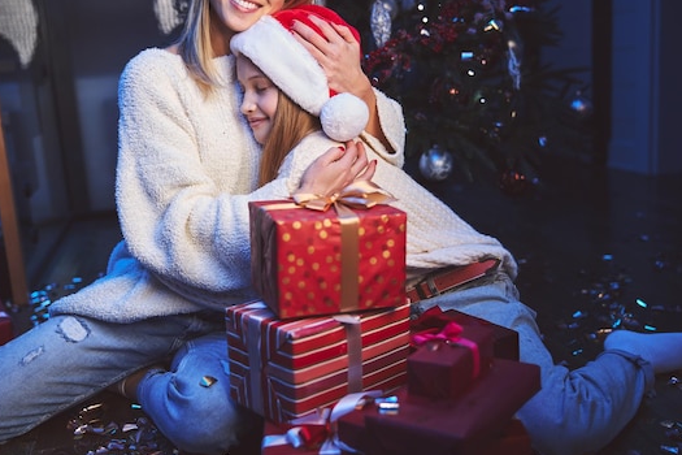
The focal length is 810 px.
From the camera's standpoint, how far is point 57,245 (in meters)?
3.07

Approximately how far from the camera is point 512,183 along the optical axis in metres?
2.91

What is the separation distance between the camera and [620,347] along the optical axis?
4.95 feet

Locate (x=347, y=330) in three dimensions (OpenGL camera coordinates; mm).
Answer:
(9, -145, -1131)

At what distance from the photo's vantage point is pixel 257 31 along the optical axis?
134 centimetres

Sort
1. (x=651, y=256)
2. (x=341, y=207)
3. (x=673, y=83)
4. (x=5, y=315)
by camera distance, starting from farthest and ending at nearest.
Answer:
(x=673, y=83) → (x=651, y=256) → (x=5, y=315) → (x=341, y=207)

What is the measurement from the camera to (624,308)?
195cm

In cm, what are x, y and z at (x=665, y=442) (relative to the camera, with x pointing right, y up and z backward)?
(52, -34, -129)

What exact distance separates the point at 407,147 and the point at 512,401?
6.11 ft

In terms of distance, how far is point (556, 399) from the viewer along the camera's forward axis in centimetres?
124

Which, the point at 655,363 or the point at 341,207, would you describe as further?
the point at 655,363

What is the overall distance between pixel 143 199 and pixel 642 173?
10.3 ft

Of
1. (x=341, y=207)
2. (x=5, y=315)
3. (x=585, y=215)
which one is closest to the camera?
(x=341, y=207)

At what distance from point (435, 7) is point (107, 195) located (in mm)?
1715

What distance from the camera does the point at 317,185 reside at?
1.24 metres

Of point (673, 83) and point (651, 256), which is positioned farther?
point (673, 83)

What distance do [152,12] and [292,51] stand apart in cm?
236

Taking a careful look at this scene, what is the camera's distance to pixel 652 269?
228 centimetres

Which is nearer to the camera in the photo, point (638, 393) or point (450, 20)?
point (638, 393)

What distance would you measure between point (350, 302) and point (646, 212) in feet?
7.34

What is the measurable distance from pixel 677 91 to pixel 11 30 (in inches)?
117

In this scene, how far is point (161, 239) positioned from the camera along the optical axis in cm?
136

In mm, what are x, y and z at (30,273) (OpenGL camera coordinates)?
(-999, -148, -2580)
